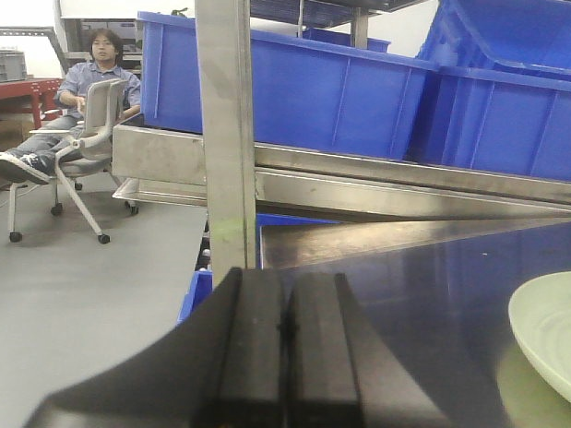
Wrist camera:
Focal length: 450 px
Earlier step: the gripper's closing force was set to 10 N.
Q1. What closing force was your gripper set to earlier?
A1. 10 N

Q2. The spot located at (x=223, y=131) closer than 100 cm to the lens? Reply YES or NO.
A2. YES

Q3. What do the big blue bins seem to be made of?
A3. Plastic

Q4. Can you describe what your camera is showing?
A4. Your dark gripper points over a shiny metal surface with a pale green rounded object at the right, with large blue bins on a metal frame behind and a person sitting on a chair in the background at the left.

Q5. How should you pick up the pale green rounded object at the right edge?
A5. Grip it gently by its rim

